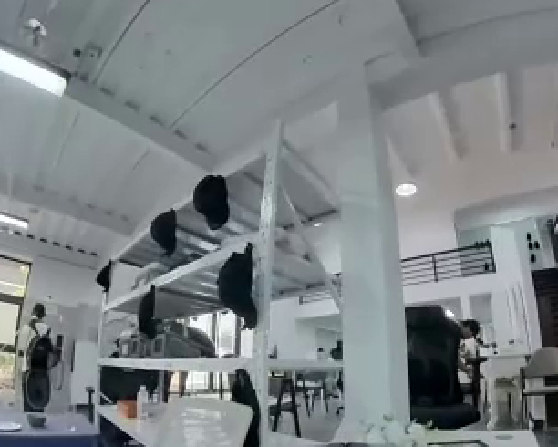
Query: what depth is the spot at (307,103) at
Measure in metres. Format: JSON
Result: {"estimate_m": 2.123}
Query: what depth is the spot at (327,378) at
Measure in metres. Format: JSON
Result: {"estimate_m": 3.523}
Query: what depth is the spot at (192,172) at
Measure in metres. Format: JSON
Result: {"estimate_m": 2.806}
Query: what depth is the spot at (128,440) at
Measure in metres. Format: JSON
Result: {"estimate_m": 2.186}
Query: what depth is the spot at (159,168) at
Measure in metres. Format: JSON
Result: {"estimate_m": 3.008}
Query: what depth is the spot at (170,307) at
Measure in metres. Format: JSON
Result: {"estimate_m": 1.969}
